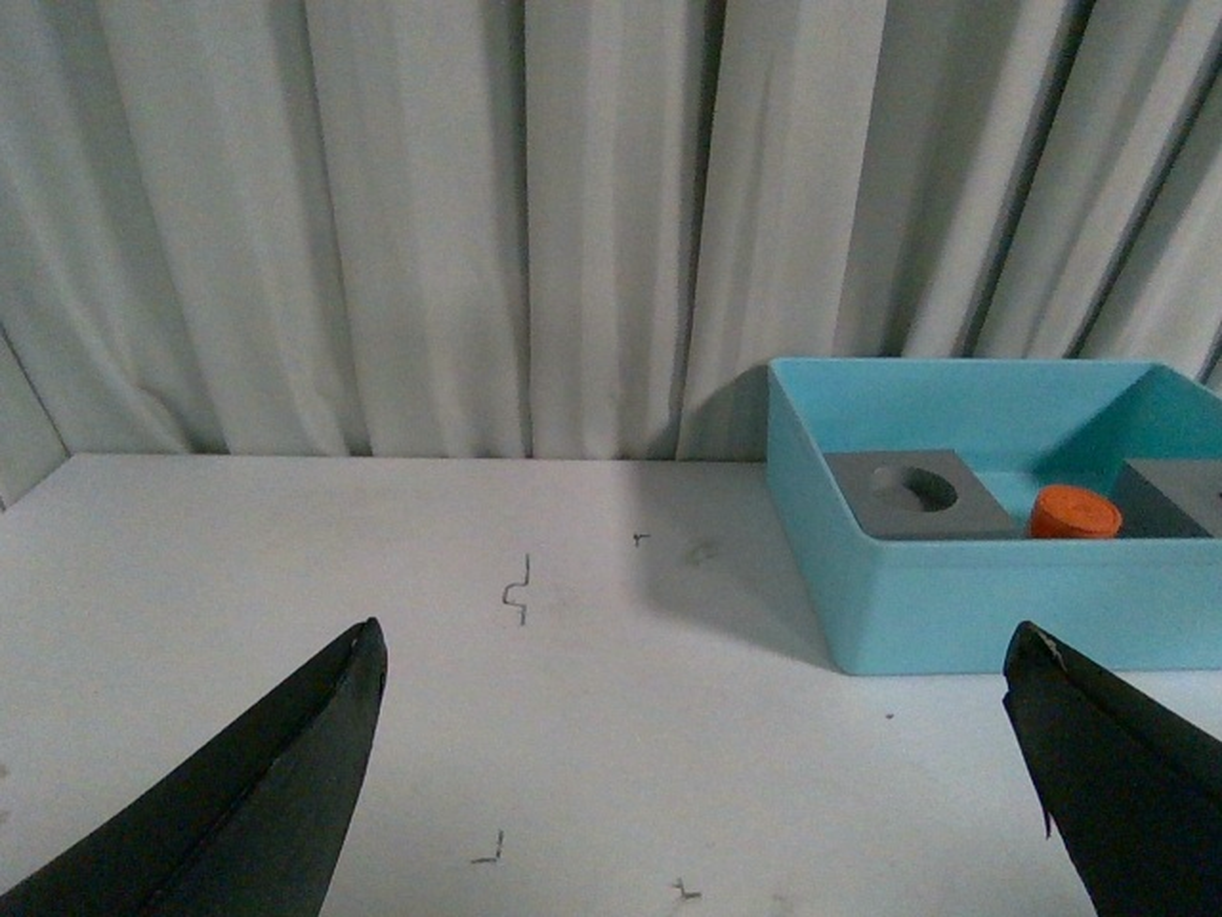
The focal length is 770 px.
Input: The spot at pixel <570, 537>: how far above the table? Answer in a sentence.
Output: It's 0.0 centimetres up.
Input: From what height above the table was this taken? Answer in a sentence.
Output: It's 33.8 centimetres up.
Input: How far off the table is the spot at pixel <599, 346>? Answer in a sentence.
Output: Its height is 11.0 centimetres.
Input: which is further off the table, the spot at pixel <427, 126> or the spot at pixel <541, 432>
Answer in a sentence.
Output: The spot at pixel <427, 126> is higher.
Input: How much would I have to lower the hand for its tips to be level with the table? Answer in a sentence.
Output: The tips are 26.6 centimetres up.
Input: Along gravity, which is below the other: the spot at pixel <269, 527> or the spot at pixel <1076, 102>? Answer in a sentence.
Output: It's the spot at pixel <269, 527>.
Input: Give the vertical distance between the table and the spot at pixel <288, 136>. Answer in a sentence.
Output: Its height is 25.8 centimetres.
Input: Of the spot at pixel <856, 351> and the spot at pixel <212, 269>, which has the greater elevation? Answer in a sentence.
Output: The spot at pixel <212, 269> is higher.
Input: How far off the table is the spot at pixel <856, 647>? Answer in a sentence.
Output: Its height is 2.5 centimetres.
